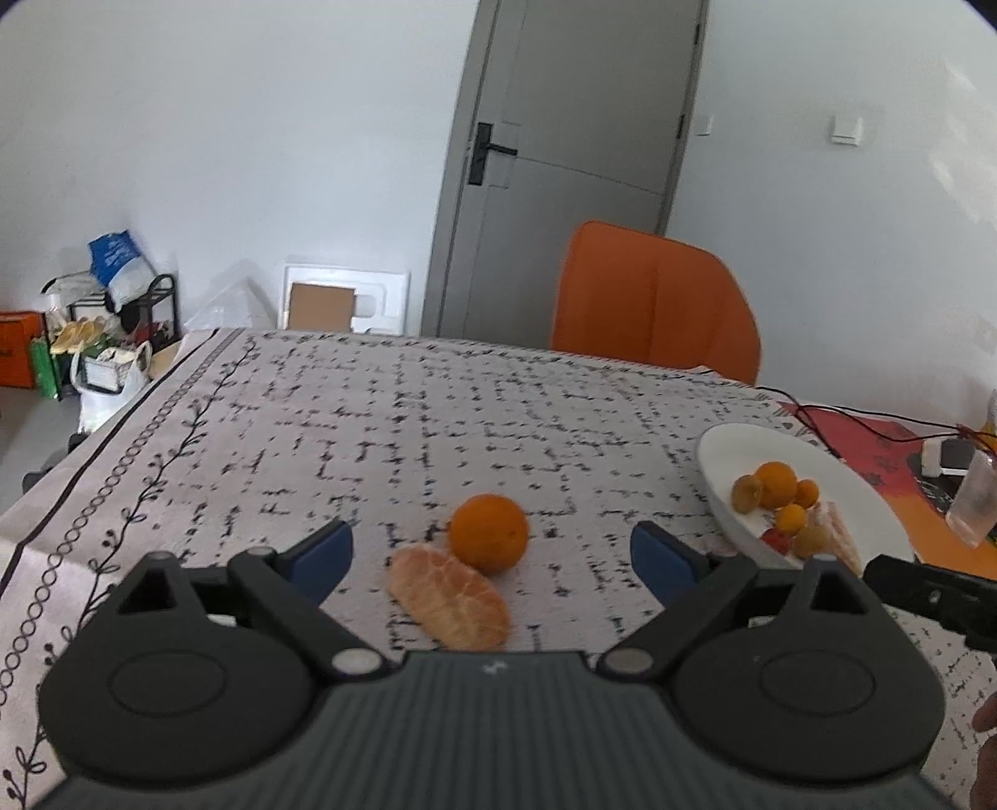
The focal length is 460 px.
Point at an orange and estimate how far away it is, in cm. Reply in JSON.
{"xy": [490, 529], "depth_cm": 22.2}
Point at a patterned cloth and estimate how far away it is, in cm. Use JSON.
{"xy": [265, 437], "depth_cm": 29.6}
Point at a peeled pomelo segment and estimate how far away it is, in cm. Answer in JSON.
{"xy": [441, 592], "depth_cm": 19.4}
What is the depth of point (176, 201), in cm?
131.7
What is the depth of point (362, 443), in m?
0.310
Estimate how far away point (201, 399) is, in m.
0.318
